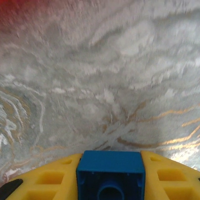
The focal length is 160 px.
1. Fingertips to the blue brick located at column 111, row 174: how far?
2.1 cm
